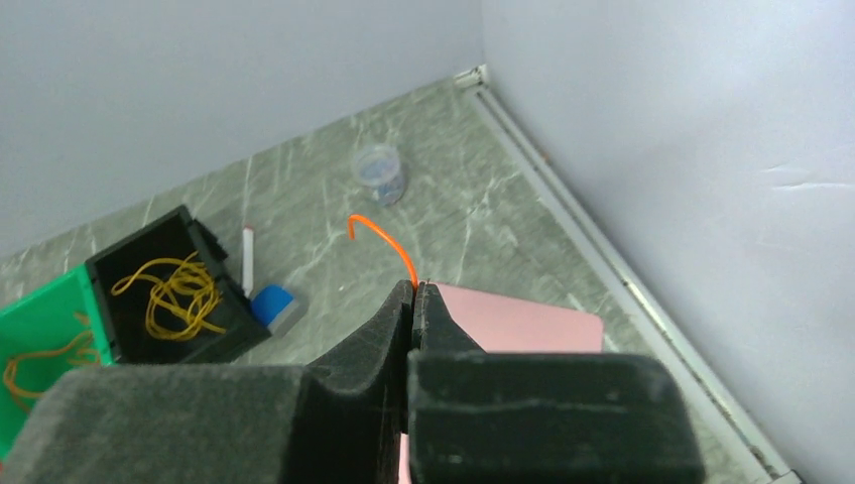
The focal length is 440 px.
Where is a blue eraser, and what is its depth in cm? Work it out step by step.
Location: (277, 310)
Endpoints: (259, 291), (293, 325)
Apparent size = √((293 - 259)² + (325 - 291)²) = 48 px
True size ≈ 5.6 cm
Distance = focal length × true size / apparent size = 440 × 5.6 / 48 = 51.3 cm
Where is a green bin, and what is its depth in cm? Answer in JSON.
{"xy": [39, 325], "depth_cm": 47.9}
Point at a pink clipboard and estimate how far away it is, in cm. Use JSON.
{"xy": [511, 325], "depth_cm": 45.8}
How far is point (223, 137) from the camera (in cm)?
60.7
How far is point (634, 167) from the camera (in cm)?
43.9
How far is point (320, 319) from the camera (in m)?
0.493
